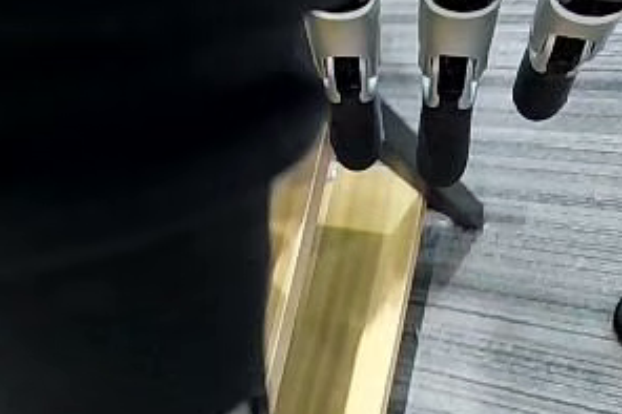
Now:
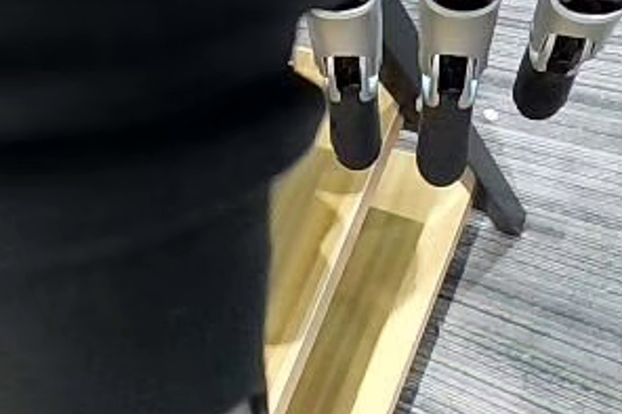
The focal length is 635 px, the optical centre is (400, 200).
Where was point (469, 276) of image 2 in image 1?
[439, 277]
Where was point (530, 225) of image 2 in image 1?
[490, 216]
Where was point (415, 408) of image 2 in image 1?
out of view
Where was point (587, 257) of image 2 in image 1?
[551, 238]
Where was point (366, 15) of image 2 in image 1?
on the gripper
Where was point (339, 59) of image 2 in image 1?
on the gripper
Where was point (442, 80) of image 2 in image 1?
on the gripper
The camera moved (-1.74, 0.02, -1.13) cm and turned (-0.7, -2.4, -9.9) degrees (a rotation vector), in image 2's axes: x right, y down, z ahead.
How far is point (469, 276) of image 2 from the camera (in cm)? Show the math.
Match in image 1: (439, 277)
Lens distortion: small
Without the rotation = (439, 277) rotated by (0.7, 2.4, 9.9) degrees = (452, 277)
Shift in x = 452 - 469 = -17 px
Pixels from centre = 452 - 400 = 52 px
Depth = (focal length * move right - pixels from centre * move ahead) / shift = (635 * (-1.74) - 52 * (-1.13)) / (-17) = (-1104.9 - (-58.76)) / (-17) = -1046.14 / (-17) = 61.5 cm
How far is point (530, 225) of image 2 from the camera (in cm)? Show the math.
Match in image 1: (490, 216)
Lens distortion: small
Without the rotation = (490, 216) rotated by (0.7, 2.4, 9.9) degrees = (514, 226)
Shift in x = 514 - 530 = -16 px
Pixels from centre = 514 - 400 = 114 px
Depth = (focal length * move right - pixels from centre * move ahead) / shift = (635 * (-1.74) - 114 * (-1.13)) / (-16) = (-1104.9 - (-128.82)) / (-16) = -976.08 / (-16) = 61.0 cm
